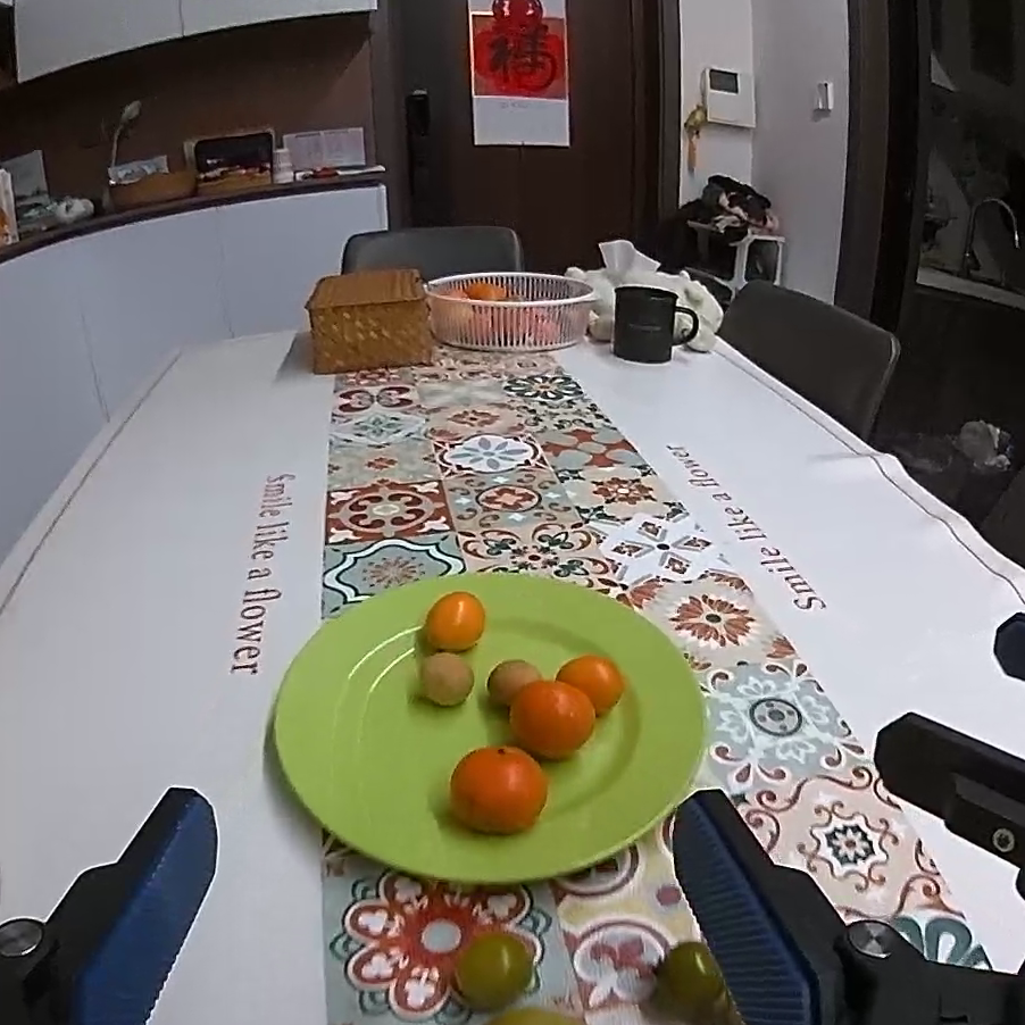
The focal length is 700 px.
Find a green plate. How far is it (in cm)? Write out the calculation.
Position in the image: (367, 756)
Edge pixels: (274, 728), (703, 728)
Size in pixels = 703 - 274 = 429 px
Actual size ~ 21.2 cm
Depth = focal length * actual size / size in pixels = 700 * 21.2 / 429 = 34.6 cm
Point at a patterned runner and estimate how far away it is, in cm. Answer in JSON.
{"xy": [455, 464], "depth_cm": 61.7}
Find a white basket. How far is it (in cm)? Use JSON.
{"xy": [543, 310], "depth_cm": 86.6}
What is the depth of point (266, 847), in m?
0.303
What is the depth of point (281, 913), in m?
0.275
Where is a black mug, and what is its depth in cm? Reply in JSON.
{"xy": [644, 335], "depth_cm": 85.1}
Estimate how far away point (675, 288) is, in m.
0.950
